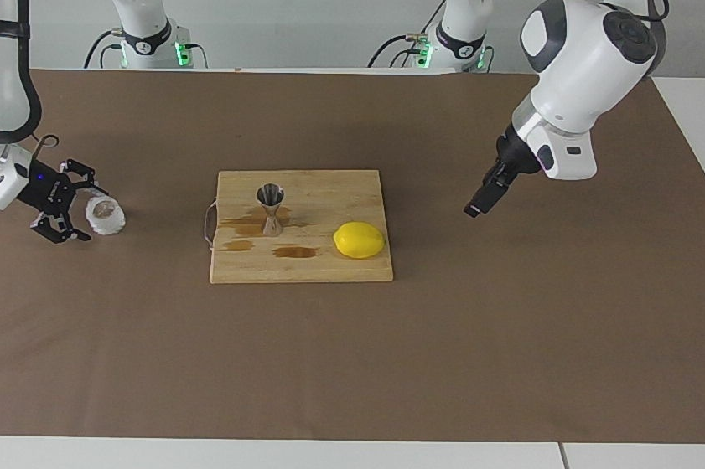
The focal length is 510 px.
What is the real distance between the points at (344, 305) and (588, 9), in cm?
58.3
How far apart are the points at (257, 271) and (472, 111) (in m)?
0.62
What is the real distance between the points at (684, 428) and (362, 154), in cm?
70.3
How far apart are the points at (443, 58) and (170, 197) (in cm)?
79.2
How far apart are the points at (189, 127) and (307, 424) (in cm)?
65.0
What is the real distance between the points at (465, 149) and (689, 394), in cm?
56.2
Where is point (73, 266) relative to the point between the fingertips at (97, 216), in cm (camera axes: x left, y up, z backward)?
2.7, -8.8, 4.6
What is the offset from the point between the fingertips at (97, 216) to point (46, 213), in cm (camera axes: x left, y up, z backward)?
5.7, 1.4, 8.6
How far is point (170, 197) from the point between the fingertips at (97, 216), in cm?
14.2
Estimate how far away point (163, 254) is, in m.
0.96
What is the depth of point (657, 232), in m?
1.00
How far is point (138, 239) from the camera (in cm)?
98.0
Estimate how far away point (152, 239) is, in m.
0.98
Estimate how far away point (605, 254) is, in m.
0.97
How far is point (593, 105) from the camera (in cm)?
61.0
